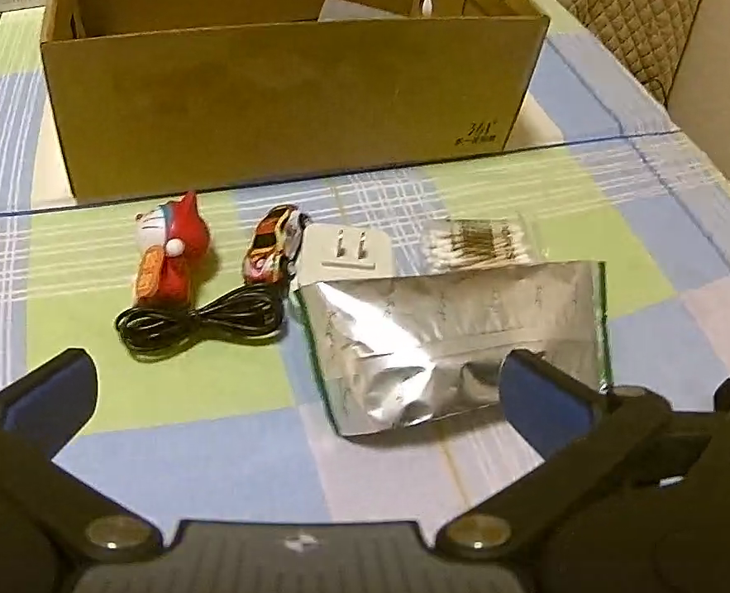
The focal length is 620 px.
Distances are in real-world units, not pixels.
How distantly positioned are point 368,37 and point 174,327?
207 mm

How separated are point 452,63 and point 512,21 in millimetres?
51

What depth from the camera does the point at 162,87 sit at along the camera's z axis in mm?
335

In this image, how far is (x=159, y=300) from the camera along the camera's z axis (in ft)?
1.098

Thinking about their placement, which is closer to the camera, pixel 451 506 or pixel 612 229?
pixel 451 506

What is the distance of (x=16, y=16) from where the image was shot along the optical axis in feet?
1.666

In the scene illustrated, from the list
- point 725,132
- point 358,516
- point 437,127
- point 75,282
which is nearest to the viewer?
point 358,516

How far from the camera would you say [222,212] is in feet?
1.356

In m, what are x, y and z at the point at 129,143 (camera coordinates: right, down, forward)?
(-0.149, -0.095, 0.363)

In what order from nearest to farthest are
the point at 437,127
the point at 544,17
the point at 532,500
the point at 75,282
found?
the point at 532,500, the point at 75,282, the point at 544,17, the point at 437,127

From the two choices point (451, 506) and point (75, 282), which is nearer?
point (451, 506)

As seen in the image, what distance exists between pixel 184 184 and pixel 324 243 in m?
0.116

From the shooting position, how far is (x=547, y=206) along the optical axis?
46.5 centimetres

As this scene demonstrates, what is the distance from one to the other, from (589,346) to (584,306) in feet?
0.084

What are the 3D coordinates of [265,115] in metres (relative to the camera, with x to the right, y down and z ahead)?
(-0.063, -0.115, 0.380)

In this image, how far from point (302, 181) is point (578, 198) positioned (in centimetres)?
22.2

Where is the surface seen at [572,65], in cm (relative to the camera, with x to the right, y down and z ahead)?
(22.5, -23.6, 59.8)

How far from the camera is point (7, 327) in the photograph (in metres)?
0.327

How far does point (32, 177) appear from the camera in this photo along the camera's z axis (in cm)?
39.7

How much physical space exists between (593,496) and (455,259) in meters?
0.319

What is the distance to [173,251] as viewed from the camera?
0.329m

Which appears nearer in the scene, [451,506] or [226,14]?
[451,506]

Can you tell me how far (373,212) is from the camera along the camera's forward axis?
0.435m
